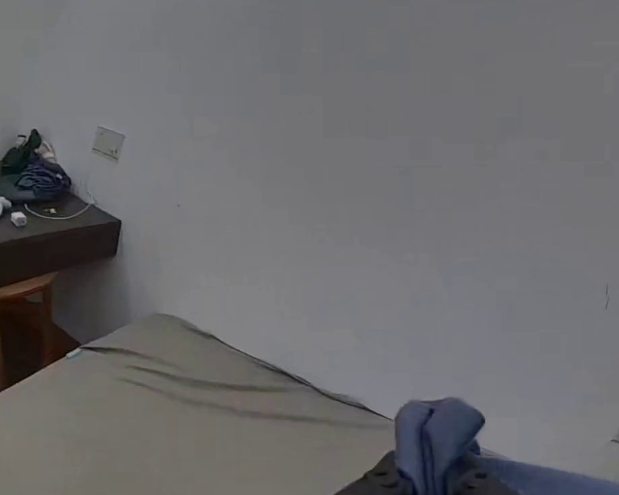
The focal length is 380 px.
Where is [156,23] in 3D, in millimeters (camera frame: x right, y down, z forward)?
(-625, -819, 1252)

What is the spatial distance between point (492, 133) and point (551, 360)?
27.28 inches

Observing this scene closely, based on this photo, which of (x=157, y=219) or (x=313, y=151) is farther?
(x=157, y=219)

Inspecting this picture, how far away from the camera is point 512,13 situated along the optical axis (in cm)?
86.2

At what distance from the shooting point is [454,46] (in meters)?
0.931

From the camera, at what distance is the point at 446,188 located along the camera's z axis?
98.3 cm

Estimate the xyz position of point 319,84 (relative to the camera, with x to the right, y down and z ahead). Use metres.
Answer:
(0.007, -0.472, 1.071)

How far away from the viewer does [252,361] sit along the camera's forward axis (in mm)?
1232

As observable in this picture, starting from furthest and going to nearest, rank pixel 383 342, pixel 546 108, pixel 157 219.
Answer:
pixel 157 219 > pixel 383 342 > pixel 546 108

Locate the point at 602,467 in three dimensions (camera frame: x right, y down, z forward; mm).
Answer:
(966, 771, 888)

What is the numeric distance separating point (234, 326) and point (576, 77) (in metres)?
1.295

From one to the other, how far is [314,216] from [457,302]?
47.9cm

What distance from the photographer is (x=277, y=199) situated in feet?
3.774

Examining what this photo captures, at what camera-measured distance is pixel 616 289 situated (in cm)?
83.8

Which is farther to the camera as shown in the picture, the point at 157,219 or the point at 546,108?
the point at 157,219

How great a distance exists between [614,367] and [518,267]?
47.0 centimetres

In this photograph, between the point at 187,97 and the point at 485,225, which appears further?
the point at 187,97

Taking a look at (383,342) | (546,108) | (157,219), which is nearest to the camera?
(546,108)

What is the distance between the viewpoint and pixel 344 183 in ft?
3.534

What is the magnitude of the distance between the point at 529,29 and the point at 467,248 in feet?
2.192

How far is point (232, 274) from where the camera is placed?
4.051ft

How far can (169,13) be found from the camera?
4.035ft

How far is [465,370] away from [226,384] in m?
0.709
